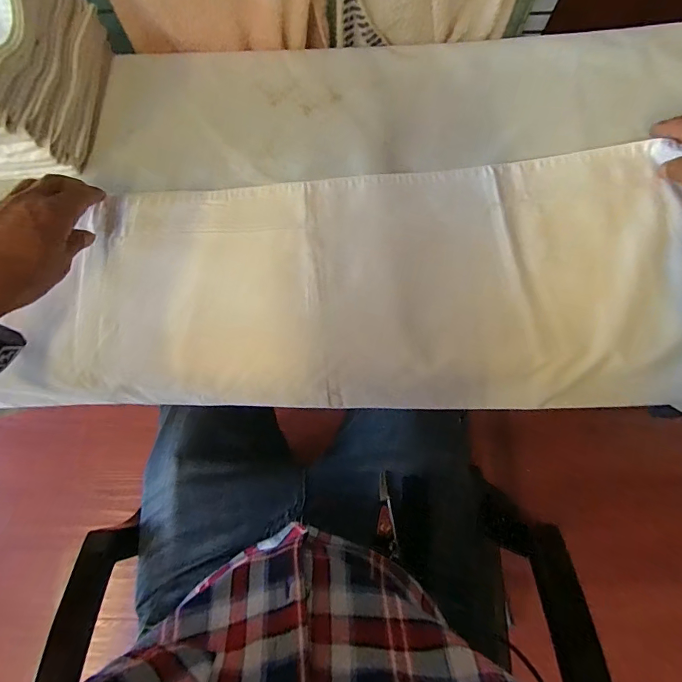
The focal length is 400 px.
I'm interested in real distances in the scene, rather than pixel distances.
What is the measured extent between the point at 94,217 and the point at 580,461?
1.021 metres

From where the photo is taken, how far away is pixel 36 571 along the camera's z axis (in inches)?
43.32

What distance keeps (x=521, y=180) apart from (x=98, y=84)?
0.498 metres

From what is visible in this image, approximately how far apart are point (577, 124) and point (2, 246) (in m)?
0.576

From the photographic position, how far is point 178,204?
405 millimetres

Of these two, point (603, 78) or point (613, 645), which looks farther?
point (613, 645)

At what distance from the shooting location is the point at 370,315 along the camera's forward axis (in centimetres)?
39.5

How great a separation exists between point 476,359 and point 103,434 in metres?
1.159

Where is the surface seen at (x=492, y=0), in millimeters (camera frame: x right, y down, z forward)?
(166, -375, 401)

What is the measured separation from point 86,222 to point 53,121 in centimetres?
10.5

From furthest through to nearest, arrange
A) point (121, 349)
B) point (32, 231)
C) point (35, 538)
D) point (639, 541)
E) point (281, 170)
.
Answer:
point (35, 538)
point (639, 541)
point (281, 170)
point (121, 349)
point (32, 231)

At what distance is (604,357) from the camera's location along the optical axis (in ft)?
1.282

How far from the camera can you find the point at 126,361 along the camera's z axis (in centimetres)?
38.4

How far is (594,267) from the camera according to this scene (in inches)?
15.91

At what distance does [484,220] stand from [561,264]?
8.7 cm

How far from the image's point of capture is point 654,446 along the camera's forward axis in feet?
2.732

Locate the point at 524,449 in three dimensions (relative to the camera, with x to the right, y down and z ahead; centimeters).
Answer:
(43.5, 24.9, 101.9)

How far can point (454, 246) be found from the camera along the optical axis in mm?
409

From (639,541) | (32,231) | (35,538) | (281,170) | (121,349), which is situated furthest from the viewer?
(35,538)

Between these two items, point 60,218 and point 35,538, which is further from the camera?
point 35,538

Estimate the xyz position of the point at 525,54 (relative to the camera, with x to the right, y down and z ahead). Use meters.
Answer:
(0.222, -0.346, 0.449)

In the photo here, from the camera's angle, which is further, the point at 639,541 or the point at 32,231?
the point at 639,541

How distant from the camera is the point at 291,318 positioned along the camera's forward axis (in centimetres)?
39.2
